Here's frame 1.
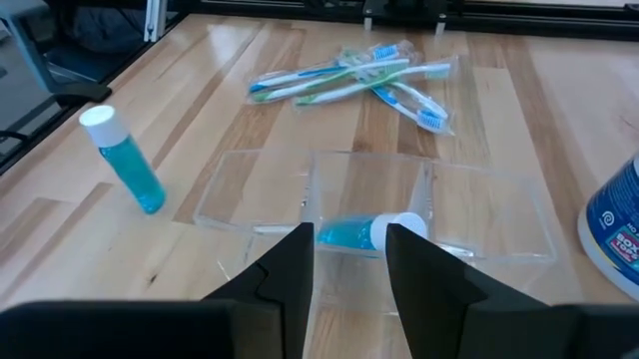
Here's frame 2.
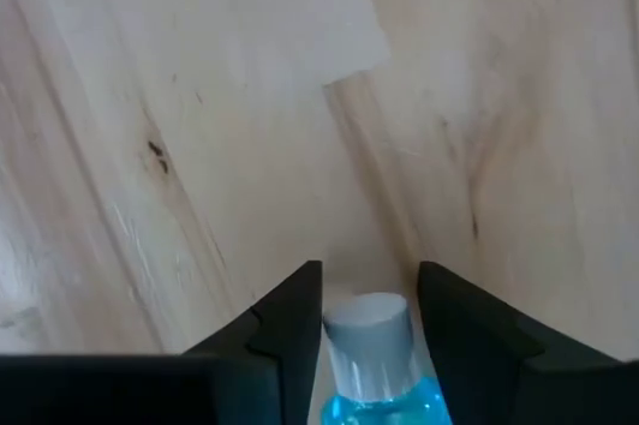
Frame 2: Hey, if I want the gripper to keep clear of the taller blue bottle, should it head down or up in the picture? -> Up
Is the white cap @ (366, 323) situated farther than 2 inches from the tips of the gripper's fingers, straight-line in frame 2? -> No
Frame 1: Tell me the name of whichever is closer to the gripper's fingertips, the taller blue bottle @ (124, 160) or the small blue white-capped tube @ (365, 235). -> The small blue white-capped tube
